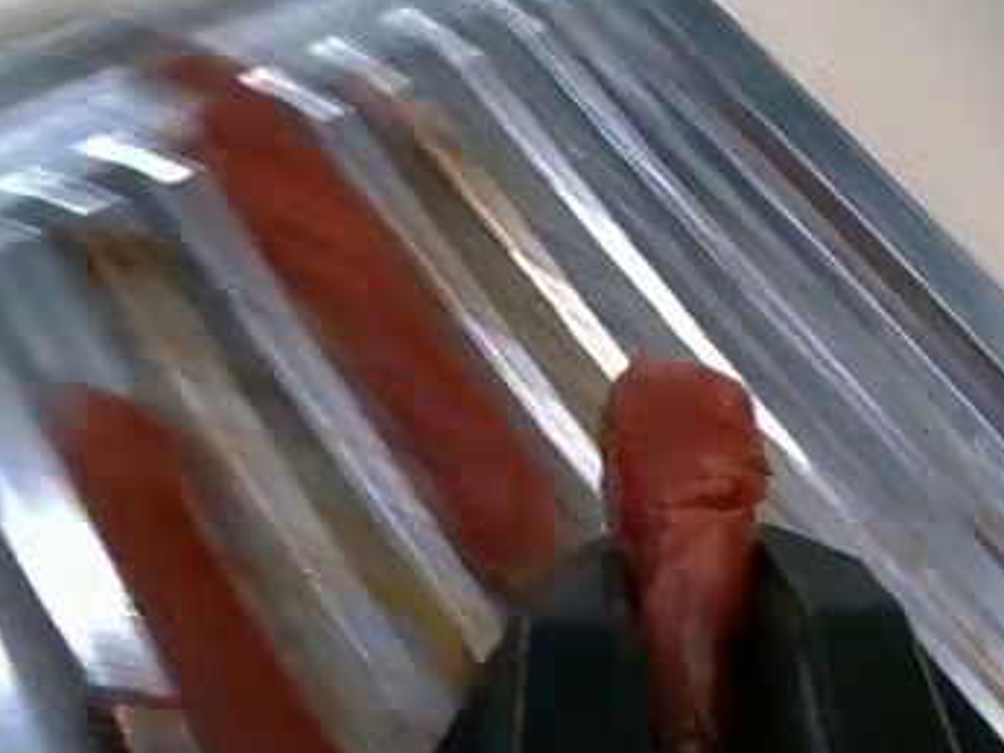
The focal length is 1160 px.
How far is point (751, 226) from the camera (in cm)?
17.1
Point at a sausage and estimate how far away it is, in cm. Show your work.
Pixel: (234, 678)
Edge pixels: (178, 707), (276, 655)
Span in the image = sqrt((276 - 178)^2 + (707 - 655)^2) = 111 px
Actual span: about 1.2 cm
Depth = focal length * actual span / span in the image = 1160 * 1.2 / 111 = 12.5 cm
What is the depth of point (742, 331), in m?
0.163
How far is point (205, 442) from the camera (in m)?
0.149
